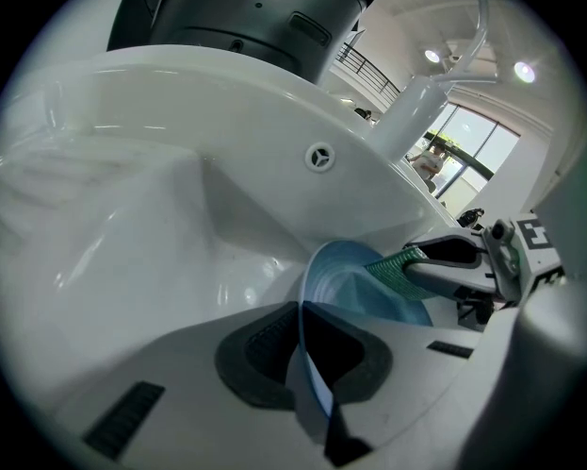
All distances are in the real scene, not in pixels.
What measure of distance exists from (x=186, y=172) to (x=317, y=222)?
140 mm

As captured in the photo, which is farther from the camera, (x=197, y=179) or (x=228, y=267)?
(x=228, y=267)

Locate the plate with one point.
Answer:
(366, 290)

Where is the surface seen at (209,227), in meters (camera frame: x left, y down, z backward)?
(0.077, -0.006, -0.121)

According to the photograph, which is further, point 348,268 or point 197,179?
point 348,268

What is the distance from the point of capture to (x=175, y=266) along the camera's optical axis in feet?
0.301

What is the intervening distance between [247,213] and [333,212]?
0.316 ft

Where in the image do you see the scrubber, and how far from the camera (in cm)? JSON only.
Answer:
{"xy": [397, 267], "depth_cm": 14.6}

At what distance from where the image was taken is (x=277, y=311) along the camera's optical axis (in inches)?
3.55

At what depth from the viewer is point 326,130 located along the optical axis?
0.101 m

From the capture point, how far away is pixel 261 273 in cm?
14.6

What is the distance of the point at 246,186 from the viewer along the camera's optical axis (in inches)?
4.78

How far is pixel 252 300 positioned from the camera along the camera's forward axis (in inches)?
5.20

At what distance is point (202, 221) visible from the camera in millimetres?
110

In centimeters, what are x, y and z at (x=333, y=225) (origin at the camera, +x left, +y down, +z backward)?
(-5.0, -1.3, -17.6)

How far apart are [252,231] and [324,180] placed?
0.300ft

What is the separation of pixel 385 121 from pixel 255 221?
7.49 inches

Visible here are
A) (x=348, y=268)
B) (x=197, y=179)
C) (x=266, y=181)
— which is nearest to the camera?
(x=197, y=179)

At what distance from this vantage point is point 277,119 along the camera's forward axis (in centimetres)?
9.0
